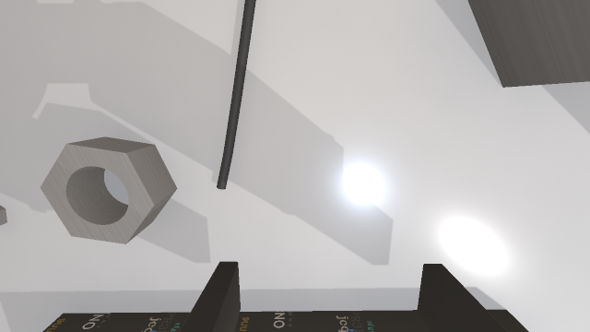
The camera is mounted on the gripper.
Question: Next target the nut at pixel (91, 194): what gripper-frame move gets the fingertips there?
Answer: 104 mm to the left; 39 mm up; 10 mm forward.

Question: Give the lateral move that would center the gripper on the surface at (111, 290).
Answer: 111 mm to the left.

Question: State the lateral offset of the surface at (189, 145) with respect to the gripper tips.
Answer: 63 mm to the left.

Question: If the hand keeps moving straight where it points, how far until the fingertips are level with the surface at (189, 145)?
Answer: About 19 mm.

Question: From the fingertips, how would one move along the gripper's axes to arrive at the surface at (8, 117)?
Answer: 142 mm to the left; 71 mm up; 19 mm forward.

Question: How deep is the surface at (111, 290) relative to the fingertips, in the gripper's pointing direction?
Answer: About 19 mm.

